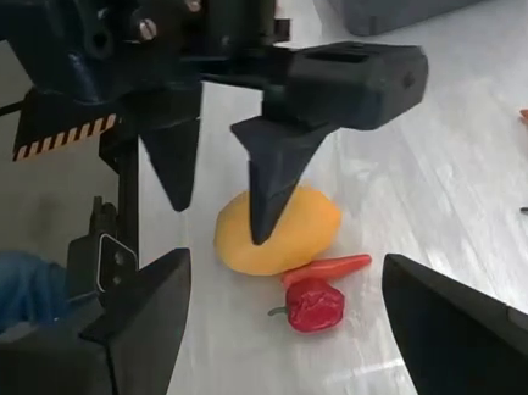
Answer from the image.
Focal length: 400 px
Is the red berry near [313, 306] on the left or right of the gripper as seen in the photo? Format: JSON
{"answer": "right"}

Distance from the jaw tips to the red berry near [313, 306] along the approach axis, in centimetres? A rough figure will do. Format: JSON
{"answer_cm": 10}

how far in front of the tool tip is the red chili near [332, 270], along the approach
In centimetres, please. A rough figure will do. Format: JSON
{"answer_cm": 12}

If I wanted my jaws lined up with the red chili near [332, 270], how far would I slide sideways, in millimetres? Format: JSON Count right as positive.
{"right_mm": 38}

